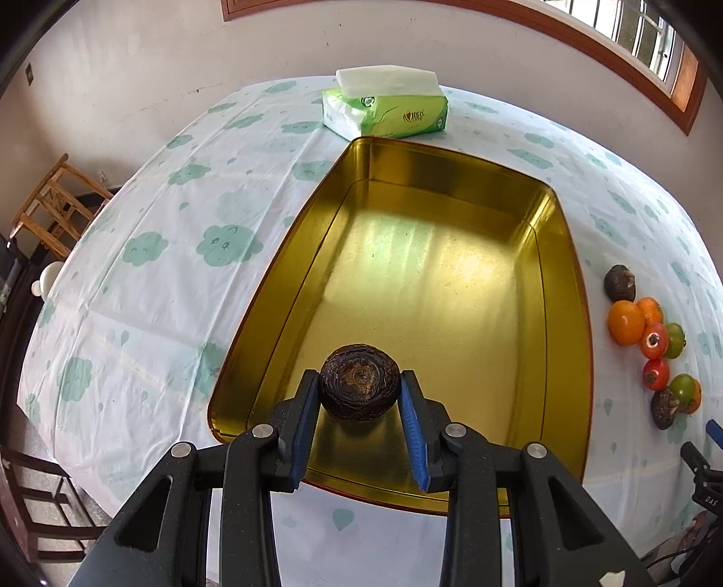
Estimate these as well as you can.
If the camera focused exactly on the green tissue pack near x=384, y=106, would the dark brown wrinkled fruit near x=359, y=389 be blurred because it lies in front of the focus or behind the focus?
In front of the focus.
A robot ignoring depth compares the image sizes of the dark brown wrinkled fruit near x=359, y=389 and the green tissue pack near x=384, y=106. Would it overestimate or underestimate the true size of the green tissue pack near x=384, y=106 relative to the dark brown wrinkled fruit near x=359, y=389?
Underestimate.
